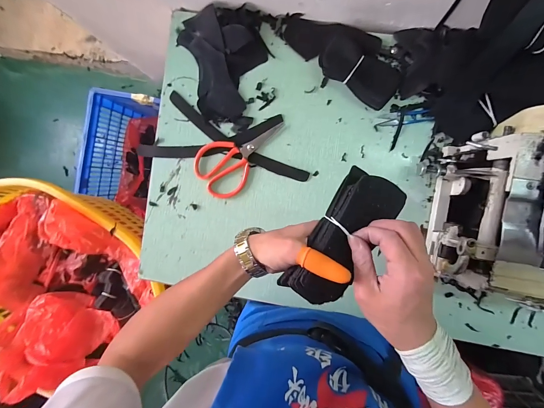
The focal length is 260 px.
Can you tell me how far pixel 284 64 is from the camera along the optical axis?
48.8 cm

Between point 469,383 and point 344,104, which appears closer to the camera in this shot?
point 469,383

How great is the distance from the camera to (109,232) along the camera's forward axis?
0.607 metres

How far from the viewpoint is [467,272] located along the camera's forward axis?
397 millimetres

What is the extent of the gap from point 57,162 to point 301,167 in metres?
1.339

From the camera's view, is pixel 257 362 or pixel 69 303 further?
pixel 69 303

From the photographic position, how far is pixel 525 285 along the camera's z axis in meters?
0.352

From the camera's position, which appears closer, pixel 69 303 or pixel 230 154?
pixel 230 154

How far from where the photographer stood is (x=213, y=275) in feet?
1.014

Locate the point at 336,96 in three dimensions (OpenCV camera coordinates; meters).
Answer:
(0.120, -0.201, 0.488)

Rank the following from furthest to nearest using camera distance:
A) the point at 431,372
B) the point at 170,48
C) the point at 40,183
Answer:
the point at 40,183 > the point at 170,48 > the point at 431,372

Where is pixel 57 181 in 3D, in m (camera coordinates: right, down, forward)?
(-1.037, -0.111, 1.244)

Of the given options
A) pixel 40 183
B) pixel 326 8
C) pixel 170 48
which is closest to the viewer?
pixel 326 8

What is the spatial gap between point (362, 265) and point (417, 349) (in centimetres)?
8.8

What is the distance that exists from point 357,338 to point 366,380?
59 millimetres

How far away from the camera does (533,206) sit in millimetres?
343

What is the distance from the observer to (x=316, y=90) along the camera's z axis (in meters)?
0.490

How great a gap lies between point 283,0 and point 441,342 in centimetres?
52.4

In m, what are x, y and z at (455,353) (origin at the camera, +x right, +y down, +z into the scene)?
(0.176, 0.144, 0.255)

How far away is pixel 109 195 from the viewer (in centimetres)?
103.7

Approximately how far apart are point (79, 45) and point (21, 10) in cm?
31.4

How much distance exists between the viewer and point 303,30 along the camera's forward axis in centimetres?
47.5

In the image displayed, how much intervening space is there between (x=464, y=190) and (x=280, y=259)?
1.174 feet
